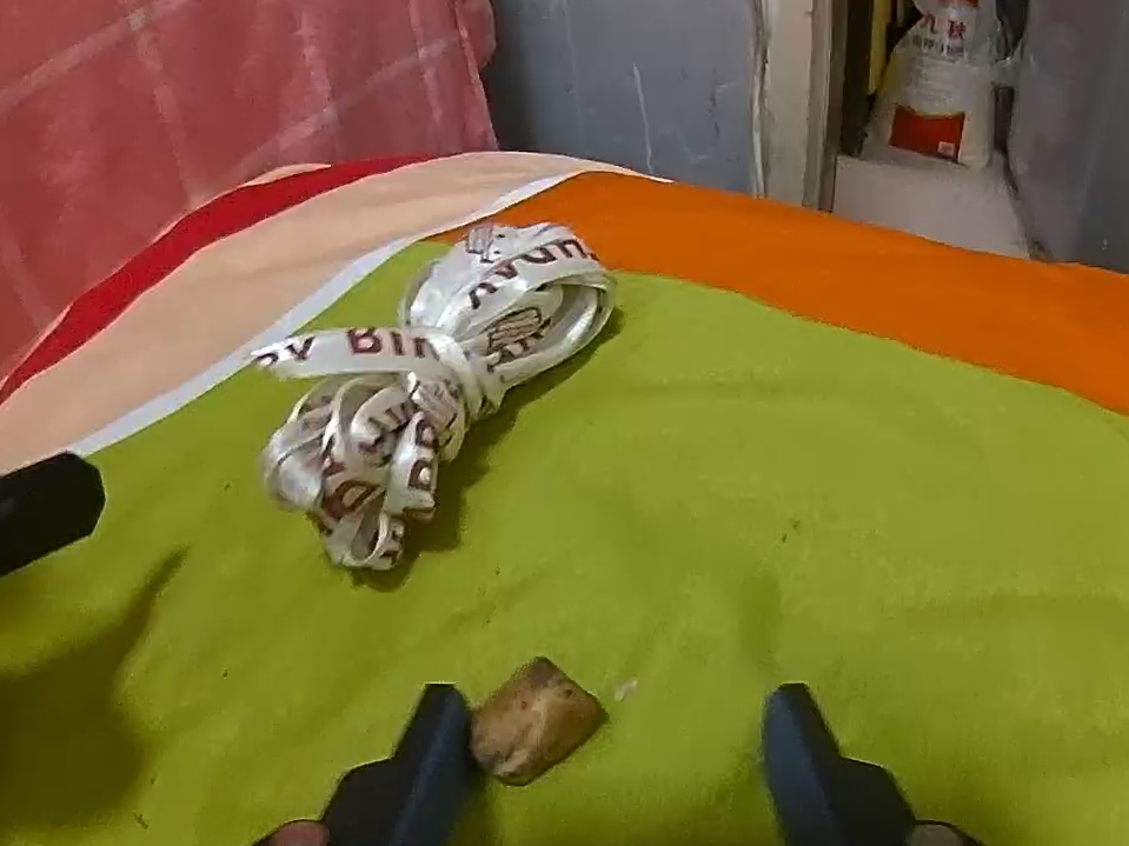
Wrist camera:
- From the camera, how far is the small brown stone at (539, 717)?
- About 11.5 centimetres from the camera.
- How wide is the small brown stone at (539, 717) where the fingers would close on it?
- That'd be about 2.1 centimetres.
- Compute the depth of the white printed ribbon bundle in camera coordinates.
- The camera is 12.8 centimetres from the white printed ribbon bundle.
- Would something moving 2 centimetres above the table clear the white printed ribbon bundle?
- Nope
